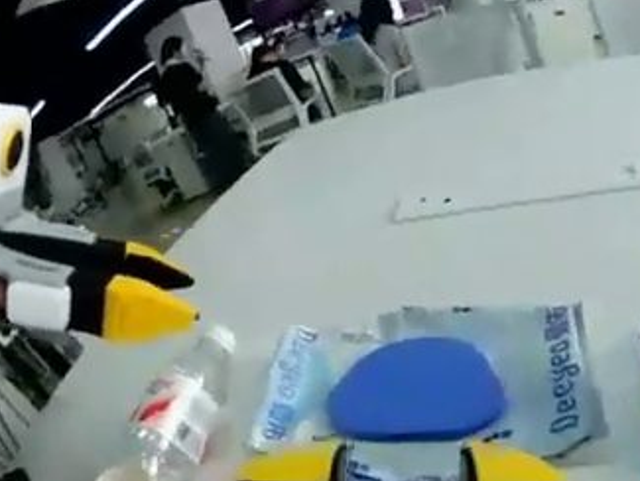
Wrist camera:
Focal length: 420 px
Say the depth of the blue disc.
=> I'd say 23.1 cm.
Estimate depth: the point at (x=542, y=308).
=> 23.2 cm, roughly.
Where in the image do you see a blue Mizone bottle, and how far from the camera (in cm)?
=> This image doesn't seem to have a blue Mizone bottle in it.
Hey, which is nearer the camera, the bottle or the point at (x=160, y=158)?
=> The bottle is nearer the lens.
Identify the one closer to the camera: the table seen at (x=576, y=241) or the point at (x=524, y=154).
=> It's the table seen at (x=576, y=241).
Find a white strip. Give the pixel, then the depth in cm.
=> (x=534, y=192), 37.0 cm
